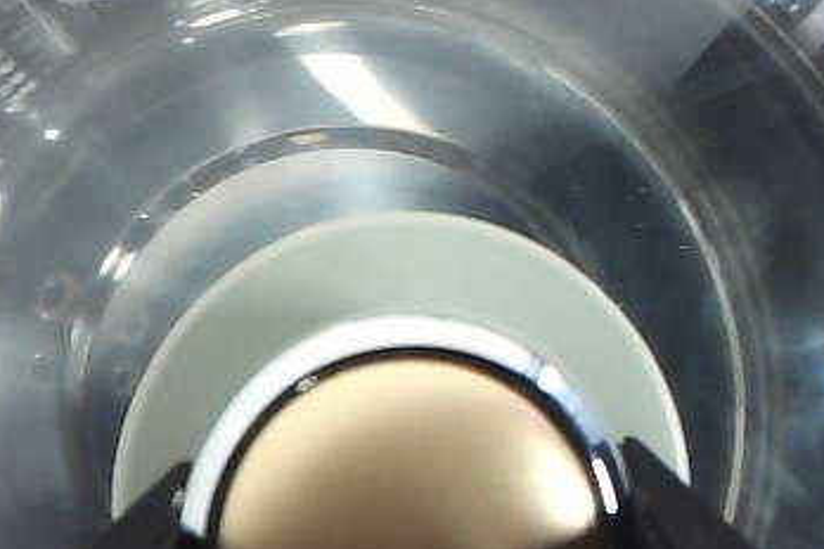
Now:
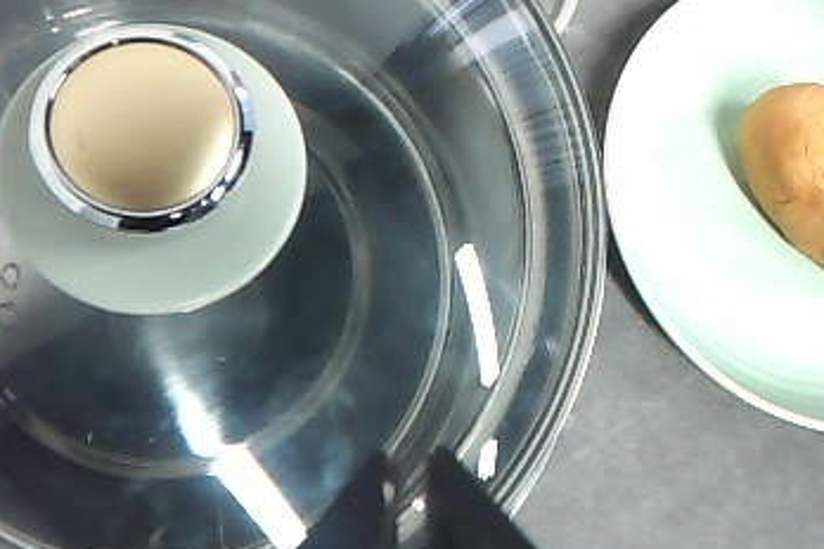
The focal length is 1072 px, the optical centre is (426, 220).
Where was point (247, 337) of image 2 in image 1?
hidden
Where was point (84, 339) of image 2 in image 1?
hidden
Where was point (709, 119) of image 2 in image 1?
out of view
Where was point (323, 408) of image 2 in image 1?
out of view
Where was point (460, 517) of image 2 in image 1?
on the gripper
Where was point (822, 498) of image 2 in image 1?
out of view
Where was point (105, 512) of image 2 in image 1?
out of view
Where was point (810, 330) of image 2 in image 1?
out of view
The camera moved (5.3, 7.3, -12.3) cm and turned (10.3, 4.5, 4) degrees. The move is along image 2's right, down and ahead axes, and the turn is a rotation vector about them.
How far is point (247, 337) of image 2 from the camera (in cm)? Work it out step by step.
Match in image 1: hidden, so can't triangulate
Estimated depth ≈ 38.4 cm
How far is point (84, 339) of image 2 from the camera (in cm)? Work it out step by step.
Match in image 1: hidden, so can't triangulate
Estimated depth ≈ 37.5 cm
